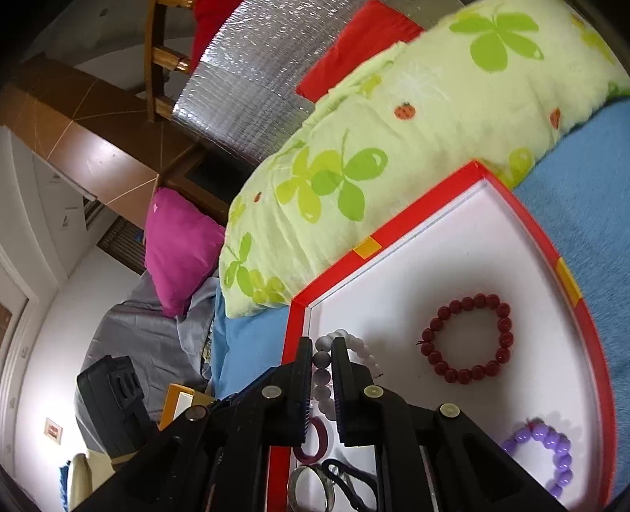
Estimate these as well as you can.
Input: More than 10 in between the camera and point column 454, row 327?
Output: nope
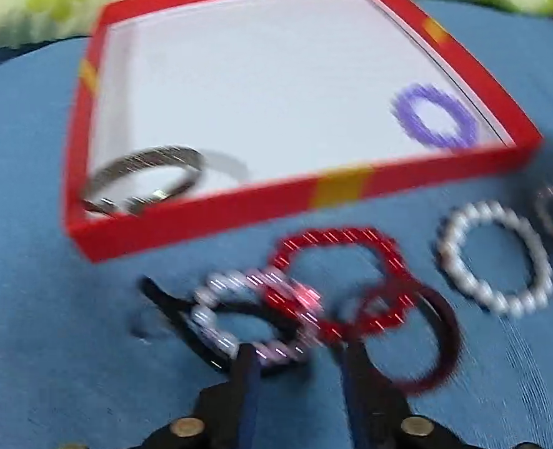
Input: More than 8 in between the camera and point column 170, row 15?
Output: yep
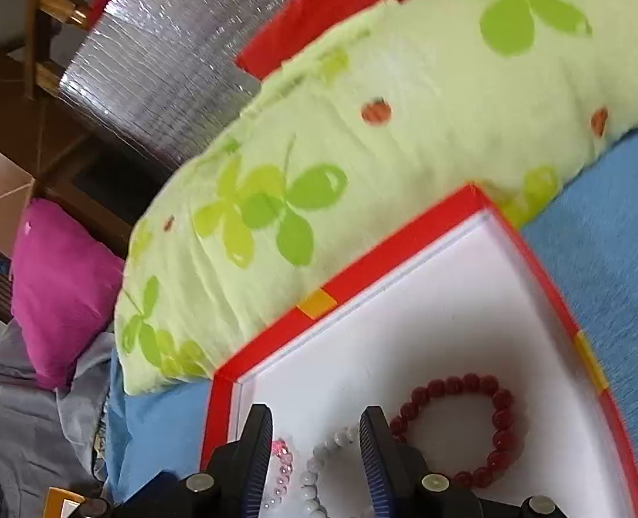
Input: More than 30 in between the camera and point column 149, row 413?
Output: nope
